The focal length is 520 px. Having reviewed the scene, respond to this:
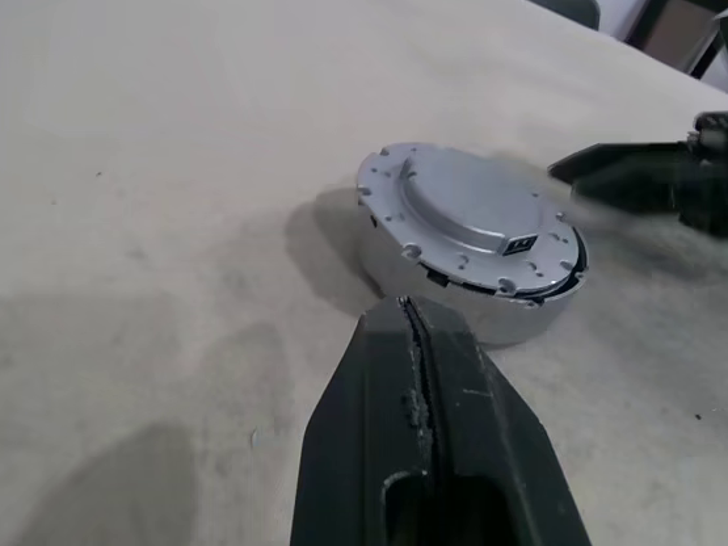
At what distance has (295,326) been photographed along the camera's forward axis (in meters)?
0.182

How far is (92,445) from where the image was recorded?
0.134 m

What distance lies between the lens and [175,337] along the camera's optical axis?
0.543 feet

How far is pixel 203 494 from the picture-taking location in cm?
13.2

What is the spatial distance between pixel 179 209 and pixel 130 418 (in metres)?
0.096

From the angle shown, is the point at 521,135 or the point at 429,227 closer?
the point at 429,227

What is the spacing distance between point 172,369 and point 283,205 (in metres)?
0.097

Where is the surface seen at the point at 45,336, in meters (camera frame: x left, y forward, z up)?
(0.097, 0.154, -0.019)

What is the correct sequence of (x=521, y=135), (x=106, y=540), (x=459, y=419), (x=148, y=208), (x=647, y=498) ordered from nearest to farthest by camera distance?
(x=459, y=419) → (x=106, y=540) → (x=647, y=498) → (x=148, y=208) → (x=521, y=135)

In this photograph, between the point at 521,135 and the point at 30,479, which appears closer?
the point at 30,479

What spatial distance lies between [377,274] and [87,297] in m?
0.100

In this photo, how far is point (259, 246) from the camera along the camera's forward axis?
8.15 inches

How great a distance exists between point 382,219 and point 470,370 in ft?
0.382

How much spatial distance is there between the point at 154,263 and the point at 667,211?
0.226m

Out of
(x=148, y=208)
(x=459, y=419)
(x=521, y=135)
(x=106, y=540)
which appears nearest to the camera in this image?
(x=459, y=419)

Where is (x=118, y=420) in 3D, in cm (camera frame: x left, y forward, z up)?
(6.8, 14.0, -4.1)

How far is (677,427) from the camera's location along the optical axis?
0.634 ft

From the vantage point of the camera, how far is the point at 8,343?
0.150 m

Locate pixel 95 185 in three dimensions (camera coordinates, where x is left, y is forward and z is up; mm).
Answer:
(111, 209, 36)

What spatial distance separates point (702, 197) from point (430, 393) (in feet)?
0.721

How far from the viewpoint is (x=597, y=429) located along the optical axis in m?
0.183

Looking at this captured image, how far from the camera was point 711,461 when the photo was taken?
185 millimetres

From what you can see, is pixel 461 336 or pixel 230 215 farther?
pixel 230 215
